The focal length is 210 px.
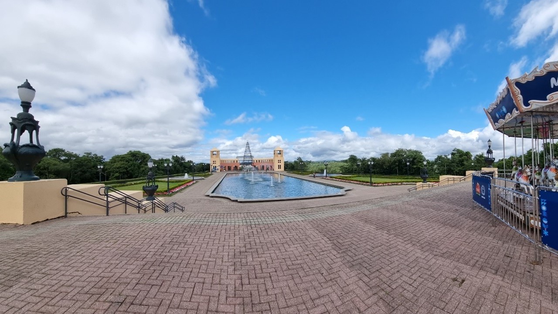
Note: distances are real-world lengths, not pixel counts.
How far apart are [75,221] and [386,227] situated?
9.06 meters

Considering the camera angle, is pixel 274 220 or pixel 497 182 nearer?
pixel 274 220

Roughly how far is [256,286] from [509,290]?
3.85m

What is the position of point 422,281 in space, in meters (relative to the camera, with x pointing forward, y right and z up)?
(3.44, 2.37, -2.06)

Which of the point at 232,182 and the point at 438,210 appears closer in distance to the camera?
the point at 438,210

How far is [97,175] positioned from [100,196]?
57.6m

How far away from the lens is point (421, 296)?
3.06m

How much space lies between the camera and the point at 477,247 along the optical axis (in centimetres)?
474

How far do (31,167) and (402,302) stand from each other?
9.78 meters

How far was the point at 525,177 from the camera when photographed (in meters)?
8.15

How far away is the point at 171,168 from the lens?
2409 inches

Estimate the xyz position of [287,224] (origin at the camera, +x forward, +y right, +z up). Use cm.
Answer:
(632, 27, -205)

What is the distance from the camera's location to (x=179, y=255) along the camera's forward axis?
13.0ft

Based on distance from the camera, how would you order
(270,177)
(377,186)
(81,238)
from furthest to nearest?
(270,177), (377,186), (81,238)

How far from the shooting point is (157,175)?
49.6 metres

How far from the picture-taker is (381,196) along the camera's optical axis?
12844 mm

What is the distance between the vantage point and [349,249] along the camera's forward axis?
461cm

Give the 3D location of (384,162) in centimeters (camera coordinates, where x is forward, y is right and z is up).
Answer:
(5006, 2538, -121)

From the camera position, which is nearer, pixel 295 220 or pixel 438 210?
pixel 295 220

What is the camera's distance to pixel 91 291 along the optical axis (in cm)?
285

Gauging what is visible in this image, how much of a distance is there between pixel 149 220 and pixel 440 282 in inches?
273

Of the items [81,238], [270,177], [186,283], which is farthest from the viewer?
[270,177]

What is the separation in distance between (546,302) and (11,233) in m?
10.1
